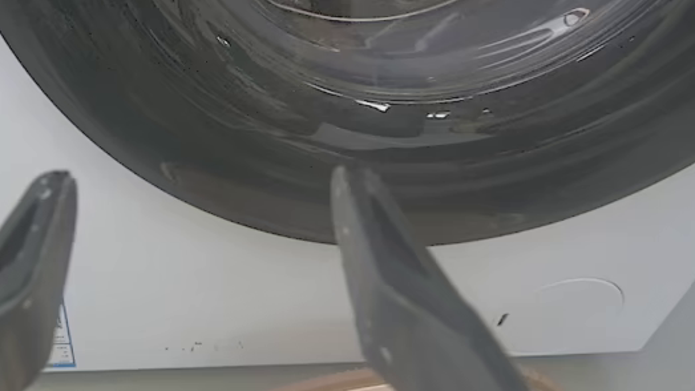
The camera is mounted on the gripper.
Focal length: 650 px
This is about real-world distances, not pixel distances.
I'm wondering how far the spot at (20, 146) is from the spot at (447, 176). Round it. Tell me briefly.

About 28 centimetres.

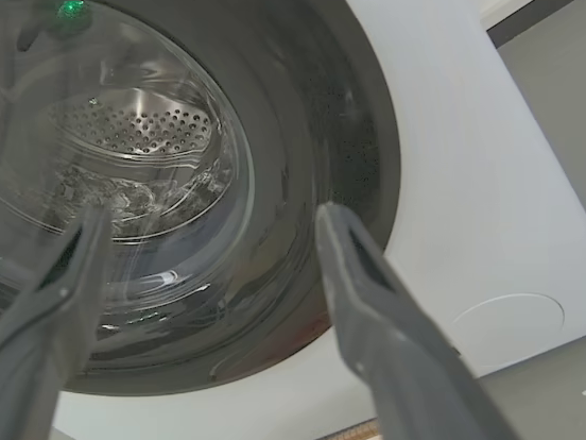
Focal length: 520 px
I'm wondering how far the spot at (74, 56) is from the spot at (40, 22). Round it. Tell me briefly.

About 4 centimetres.

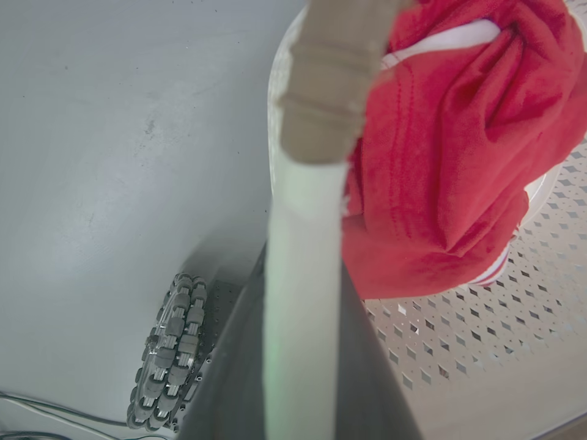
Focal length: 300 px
I'm wondering how far the spot at (197, 58) is from the spot at (34, 303). Round it. Tell me briefly.

About 44 centimetres.

